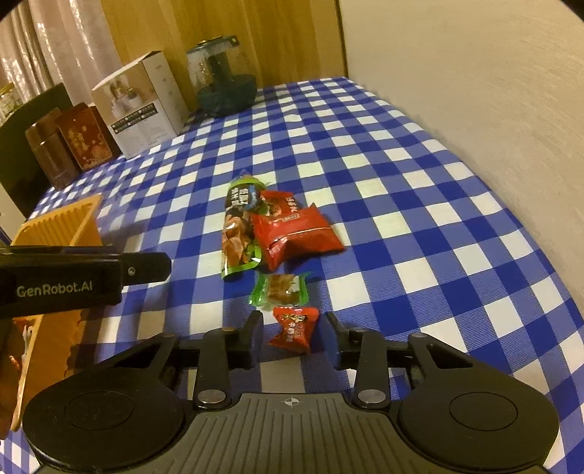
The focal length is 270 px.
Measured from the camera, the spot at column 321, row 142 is 34.1 centimeters away.
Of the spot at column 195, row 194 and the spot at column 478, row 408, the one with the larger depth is the spot at column 195, row 194.
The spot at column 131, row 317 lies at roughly 21.4 centimeters from the camera.
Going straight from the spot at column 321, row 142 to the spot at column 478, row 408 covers 34.8 centimeters.
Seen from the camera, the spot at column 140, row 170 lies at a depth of 41.7 centimeters.
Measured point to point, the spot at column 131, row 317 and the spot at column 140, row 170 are 31.3 centimeters apart.
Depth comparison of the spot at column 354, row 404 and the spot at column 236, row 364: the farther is the spot at column 236, row 364.
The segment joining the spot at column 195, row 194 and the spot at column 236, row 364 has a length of 27.1 centimeters.
